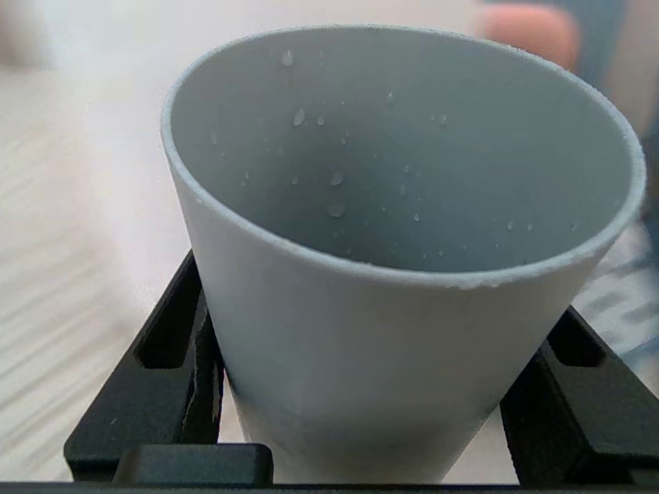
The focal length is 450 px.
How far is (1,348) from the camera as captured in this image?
0.880 feet

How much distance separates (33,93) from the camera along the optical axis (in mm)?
647

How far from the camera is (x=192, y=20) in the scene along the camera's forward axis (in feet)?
0.485

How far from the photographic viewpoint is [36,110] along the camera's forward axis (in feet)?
1.960

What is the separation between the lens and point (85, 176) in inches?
17.38

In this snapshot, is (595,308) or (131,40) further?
(595,308)

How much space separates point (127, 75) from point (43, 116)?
0.522 meters

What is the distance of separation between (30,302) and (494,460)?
0.307 meters

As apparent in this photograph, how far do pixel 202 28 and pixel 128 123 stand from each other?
5.2 cm

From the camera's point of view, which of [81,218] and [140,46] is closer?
[140,46]

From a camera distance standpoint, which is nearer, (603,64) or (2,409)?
(2,409)

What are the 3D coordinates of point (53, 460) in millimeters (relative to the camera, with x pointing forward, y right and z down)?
(209, -136, 105)

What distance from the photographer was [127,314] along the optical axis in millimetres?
293

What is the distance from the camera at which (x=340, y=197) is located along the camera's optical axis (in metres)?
0.121

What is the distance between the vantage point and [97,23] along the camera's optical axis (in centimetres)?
15.6

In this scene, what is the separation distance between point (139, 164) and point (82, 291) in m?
0.169

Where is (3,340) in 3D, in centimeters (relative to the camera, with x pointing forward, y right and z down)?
(27.4, -20.9, 6.0)

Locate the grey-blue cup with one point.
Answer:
(392,274)
